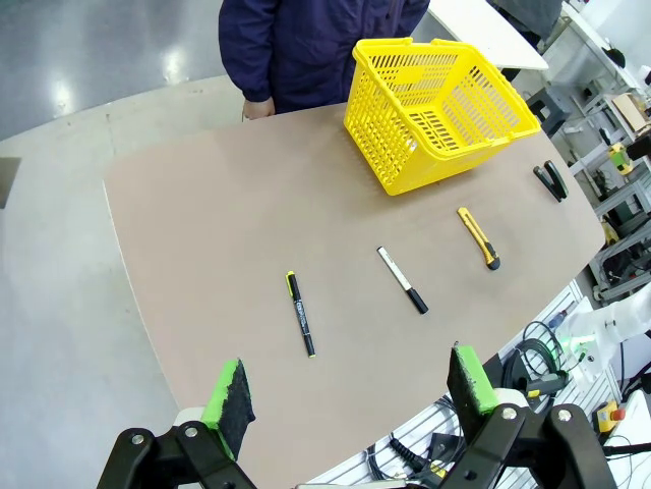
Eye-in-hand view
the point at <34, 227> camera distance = 124.3cm
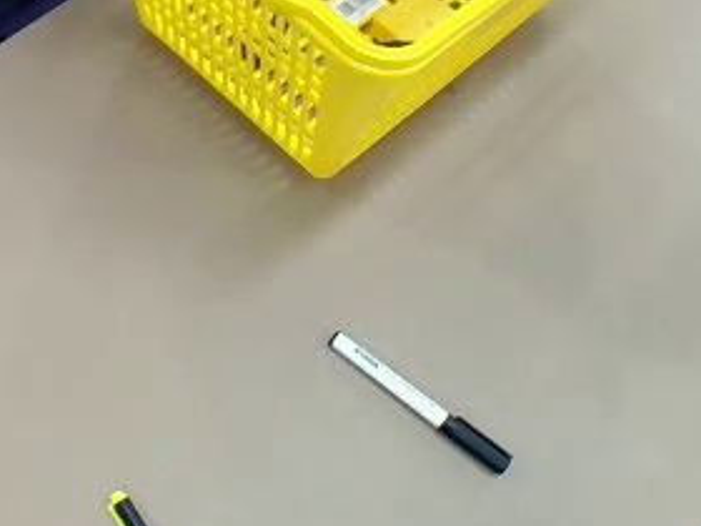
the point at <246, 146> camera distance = 61.7cm
